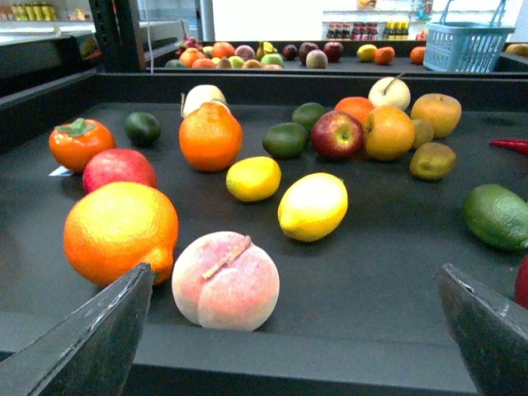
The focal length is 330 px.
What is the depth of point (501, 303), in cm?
7.7
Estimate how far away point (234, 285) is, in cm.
23.2
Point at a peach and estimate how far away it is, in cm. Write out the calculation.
Location: (225, 280)
Endpoints: (172, 277), (279, 284)
Size in pixels = √((279 - 172)² + (284 - 277)²) = 107 px
Actual size ≈ 8.2 cm
Depth = focal length × actual size / size in pixels = 330 × 8.2 / 107 = 25.3 cm
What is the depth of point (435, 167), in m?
0.486
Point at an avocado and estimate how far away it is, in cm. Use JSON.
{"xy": [497, 216], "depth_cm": 34.9}
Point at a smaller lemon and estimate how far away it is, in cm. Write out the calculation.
Location: (253, 178)
Endpoints: (226, 186), (280, 172)
Size in pixels = √((280 - 226)² + (186 - 172)²) = 56 px
Actual size ≈ 7.7 cm
Depth = focal length × actual size / size in pixels = 330 × 7.7 / 56 = 45.4 cm
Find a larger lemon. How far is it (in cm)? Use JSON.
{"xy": [313, 206], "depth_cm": 34.9}
